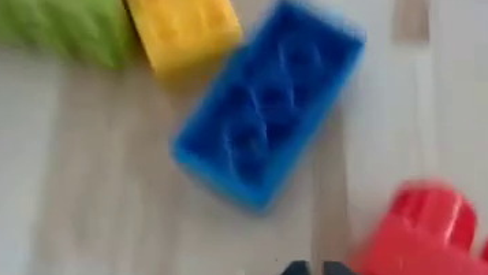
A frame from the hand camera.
For the blue brick near <252, 127>, the width is 3cm.
